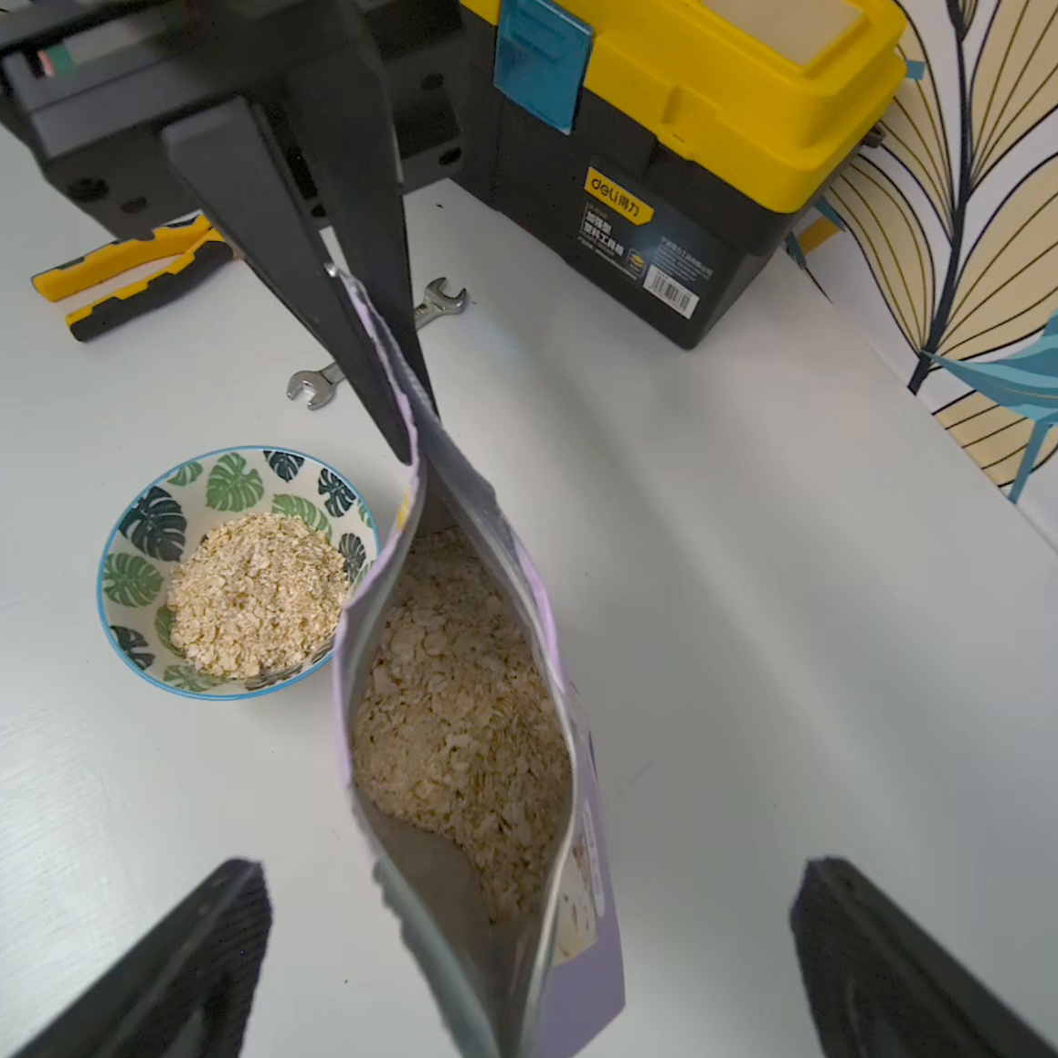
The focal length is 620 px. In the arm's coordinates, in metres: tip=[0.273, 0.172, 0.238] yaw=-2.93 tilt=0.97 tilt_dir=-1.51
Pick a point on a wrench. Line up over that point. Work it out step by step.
Wrench: at (440, 306)
Where the gripper would land: (437, 889)
Gap right in the picture ≈ -0.024 m
Gap up in the picture ≈ 0.348 m
Picture right, in the arm's axes = (cos(yaw), sin(yaw)) = (cos(-2.93), sin(-2.93)) = (-0.978, -0.210)
Picture up, in the arm's axes = (-sin(yaw), cos(yaw)) = (0.210, -0.978)
Move = gap right · picture right + gap up · picture up = -0.024 · (-0.978, -0.210) + 0.348 · (0.210, -0.978) = (0.097, -0.335) m
Goal = tip + move = (0.273, 0.172) + (0.097, -0.335) = (0.370, -0.163) m
Distance to move = √(0.097² + (-0.335)²) = 0.349 m
Lined up before moving (within 0.02 m)? 0.349 ≥ 0.02, so no
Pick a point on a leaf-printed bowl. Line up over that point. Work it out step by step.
Leaf-printed bowl: at (239, 481)
Where the gripper would land: (437, 889)
Gap right in the picture ≈ -0.118 m
Gap up in the picture ≈ 0.174 m
Picture right, in the arm's axes = (cos(yaw), sin(yaw)) = (cos(-2.93), sin(-2.93)) = (-0.978, -0.210)
Picture up, in the arm's axes = (-sin(yaw), cos(yaw)) = (0.210, -0.978)
Move = gap right · picture right + gap up · picture up = -0.118 · (-0.978, -0.210) + 0.174 · (0.210, -0.978) = (0.152, -0.145) m
Goal = tip + move = (0.273, 0.172) + (0.152, -0.145) = (0.425, 0.027) m
Distance to move = √(0.152² + (-0.145)²) = 0.210 m
Lined up before moving (within 0.02 m)? 0.210 ≥ 0.02, so no
